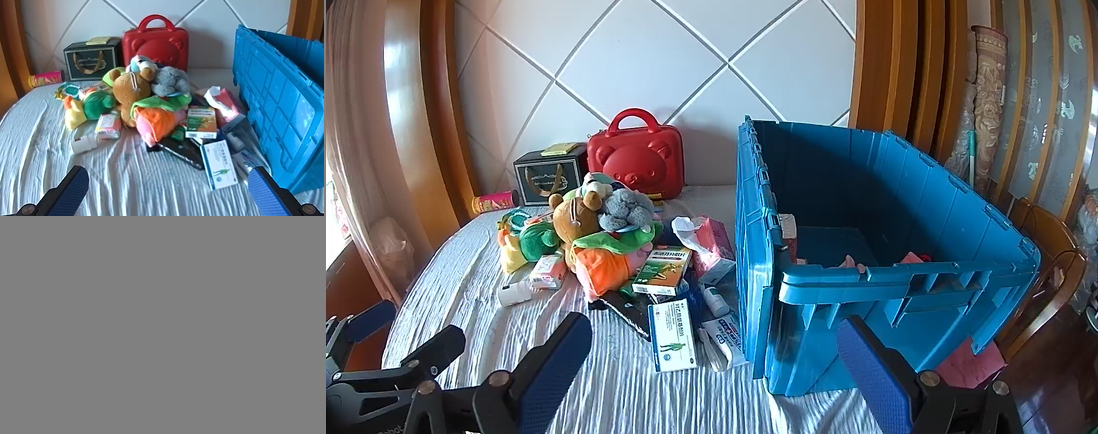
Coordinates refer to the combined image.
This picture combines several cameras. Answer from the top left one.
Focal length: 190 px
[request] Of the red bear-faced case at (155, 47) and the green plush at (97, 104), which lies nearer to the camera?
[reply] the green plush
[request] Would you mind estimating how wide the green plush at (97, 104) is? Round it. Write numbers in words.
[reply] eight centimetres
[request] For the dark gift box at (92, 60) and the tissue pack at (222, 100), which is farther from the camera?
[reply] the dark gift box
